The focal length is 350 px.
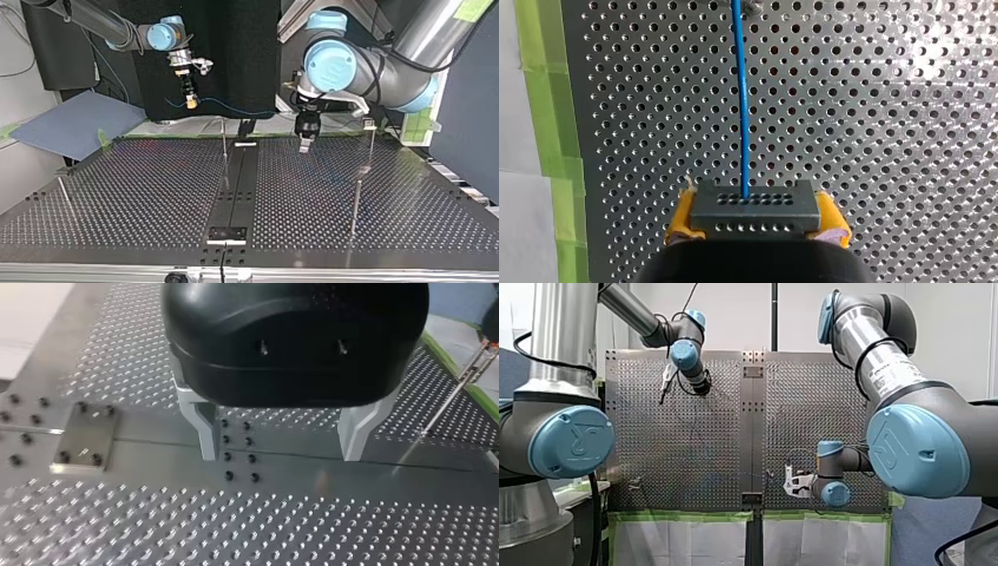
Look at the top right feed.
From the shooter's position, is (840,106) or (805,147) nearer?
(840,106)

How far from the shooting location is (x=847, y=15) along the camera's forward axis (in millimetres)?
335

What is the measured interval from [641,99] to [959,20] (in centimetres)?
32.0

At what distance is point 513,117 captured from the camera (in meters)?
0.393

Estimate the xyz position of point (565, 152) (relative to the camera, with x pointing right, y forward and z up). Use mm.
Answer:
(-207, 399, -1)

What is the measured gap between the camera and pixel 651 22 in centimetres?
35.2

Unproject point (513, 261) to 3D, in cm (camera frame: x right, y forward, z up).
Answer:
(-30.4, 45.5, -14.1)

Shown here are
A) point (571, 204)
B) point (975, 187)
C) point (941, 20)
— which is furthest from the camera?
point (571, 204)

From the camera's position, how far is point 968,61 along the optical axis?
0.338 metres

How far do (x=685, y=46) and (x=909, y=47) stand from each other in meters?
0.217

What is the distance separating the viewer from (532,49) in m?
0.370

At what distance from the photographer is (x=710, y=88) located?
1.200 feet

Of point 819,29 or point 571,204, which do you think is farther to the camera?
point 571,204

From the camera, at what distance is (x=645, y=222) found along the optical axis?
1.367 feet

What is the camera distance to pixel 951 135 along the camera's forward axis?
36.1cm

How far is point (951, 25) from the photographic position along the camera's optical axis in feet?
1.083

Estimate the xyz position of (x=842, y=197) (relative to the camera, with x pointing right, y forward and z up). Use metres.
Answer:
(0.101, 0.387, -0.050)

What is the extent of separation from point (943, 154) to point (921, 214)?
69 millimetres

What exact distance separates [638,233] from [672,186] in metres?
0.075

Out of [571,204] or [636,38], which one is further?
[571,204]

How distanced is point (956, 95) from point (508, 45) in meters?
0.459

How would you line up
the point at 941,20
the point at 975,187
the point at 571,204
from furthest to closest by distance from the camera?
the point at 571,204 > the point at 975,187 > the point at 941,20

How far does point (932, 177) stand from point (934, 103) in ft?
0.257
